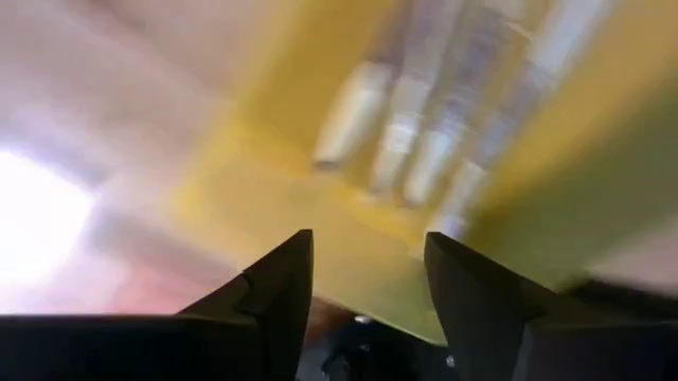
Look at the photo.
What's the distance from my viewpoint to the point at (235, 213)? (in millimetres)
About 241mm.

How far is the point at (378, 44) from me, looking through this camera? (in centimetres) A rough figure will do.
About 18cm.

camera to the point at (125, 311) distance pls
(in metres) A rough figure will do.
About 0.31m.

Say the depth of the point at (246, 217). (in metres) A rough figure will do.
About 0.24m.

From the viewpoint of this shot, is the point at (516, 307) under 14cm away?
Yes.

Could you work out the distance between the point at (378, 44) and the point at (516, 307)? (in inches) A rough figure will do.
About 6in.

